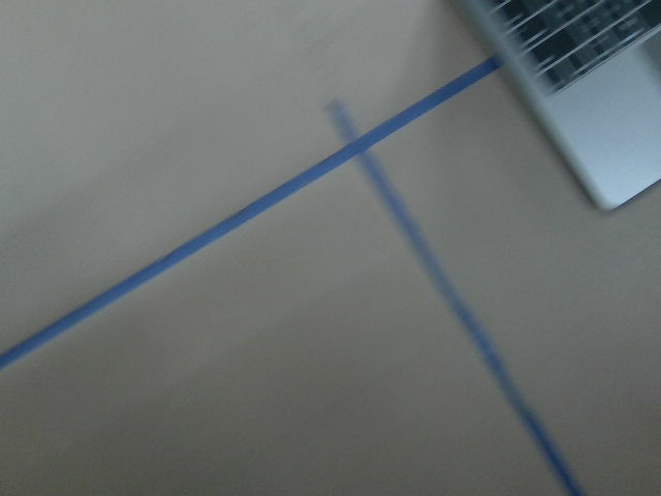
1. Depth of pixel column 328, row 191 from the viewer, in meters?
About 0.357 meters.
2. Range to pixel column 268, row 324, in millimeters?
About 359 millimeters.
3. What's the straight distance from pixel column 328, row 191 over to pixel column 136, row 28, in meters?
About 0.188 meters.
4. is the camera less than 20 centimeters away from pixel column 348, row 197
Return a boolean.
False
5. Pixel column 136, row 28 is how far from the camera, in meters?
About 0.357 meters.
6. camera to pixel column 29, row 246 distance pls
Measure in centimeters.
About 36.1 centimeters.
